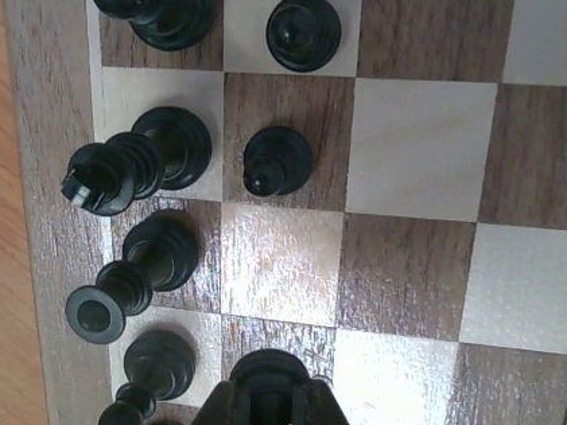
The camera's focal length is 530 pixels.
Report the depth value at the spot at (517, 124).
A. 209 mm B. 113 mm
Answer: B
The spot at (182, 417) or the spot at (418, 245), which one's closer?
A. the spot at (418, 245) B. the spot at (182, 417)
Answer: A
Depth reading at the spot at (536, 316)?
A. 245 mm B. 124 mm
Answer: B
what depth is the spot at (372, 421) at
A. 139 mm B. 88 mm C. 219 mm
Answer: A
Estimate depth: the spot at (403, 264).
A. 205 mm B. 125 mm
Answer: B
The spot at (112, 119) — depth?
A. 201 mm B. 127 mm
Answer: B
